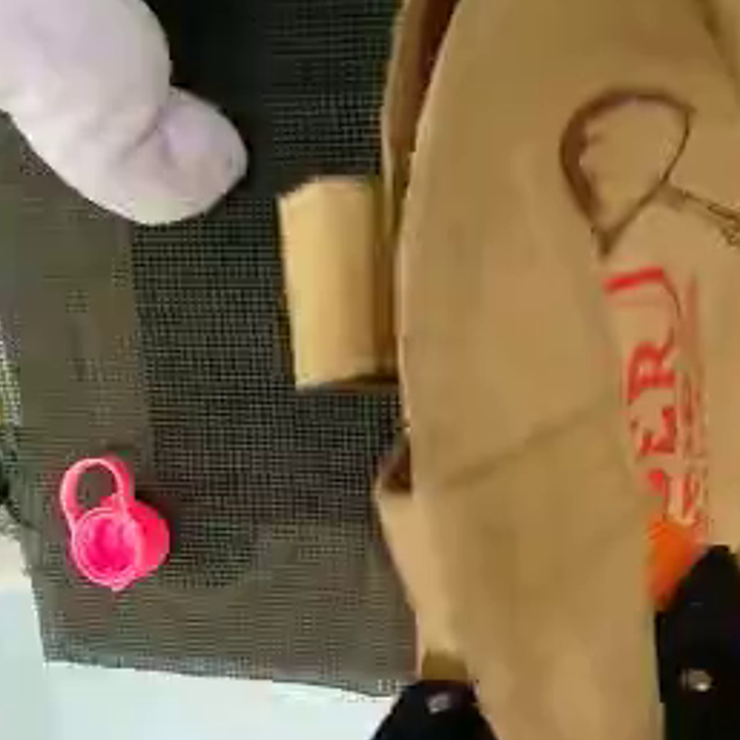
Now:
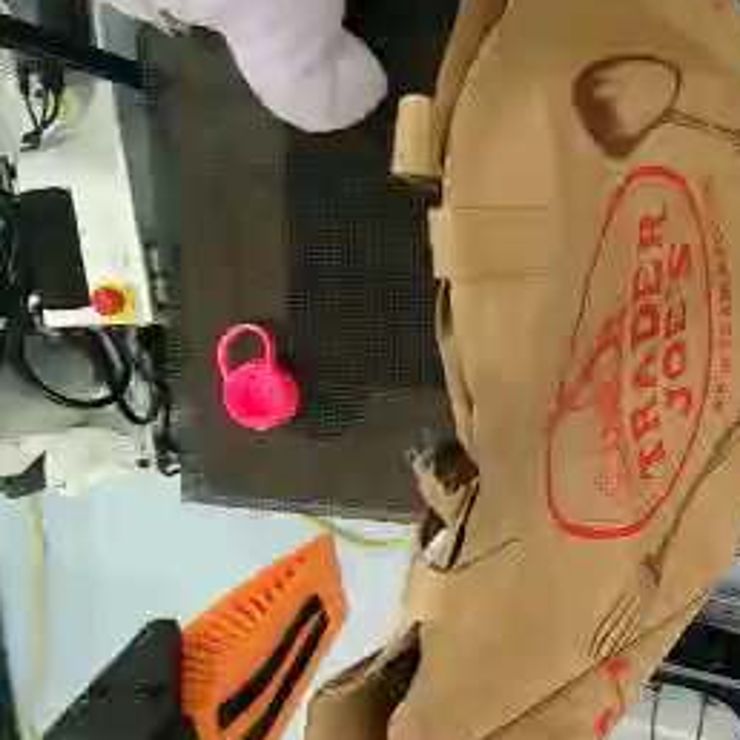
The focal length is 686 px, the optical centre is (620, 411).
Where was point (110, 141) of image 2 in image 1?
out of view
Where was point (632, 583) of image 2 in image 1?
out of view
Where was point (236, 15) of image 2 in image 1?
[11, 91]
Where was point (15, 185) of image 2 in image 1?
out of view
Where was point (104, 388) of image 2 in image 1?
out of view
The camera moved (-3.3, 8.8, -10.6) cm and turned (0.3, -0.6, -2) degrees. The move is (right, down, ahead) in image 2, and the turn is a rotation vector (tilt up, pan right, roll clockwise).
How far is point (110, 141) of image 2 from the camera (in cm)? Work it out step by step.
Same point in image 1: out of view, so can't triangulate
Estimated depth: about 67.4 cm
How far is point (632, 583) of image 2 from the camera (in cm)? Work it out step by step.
Same point in image 1: out of view, so can't triangulate
Estimated depth: about 36.0 cm
